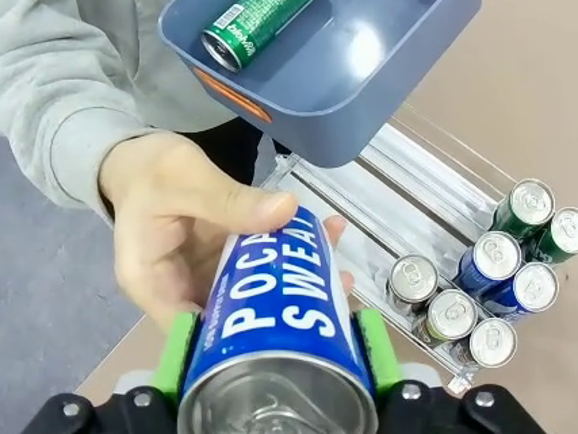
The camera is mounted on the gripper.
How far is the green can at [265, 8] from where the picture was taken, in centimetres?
around 41 centimetres
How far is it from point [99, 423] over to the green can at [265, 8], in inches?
around 16 inches
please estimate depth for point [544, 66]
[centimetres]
around 67 centimetres
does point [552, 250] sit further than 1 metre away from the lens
no
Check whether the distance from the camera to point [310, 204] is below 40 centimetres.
no
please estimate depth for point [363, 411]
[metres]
around 0.11 metres
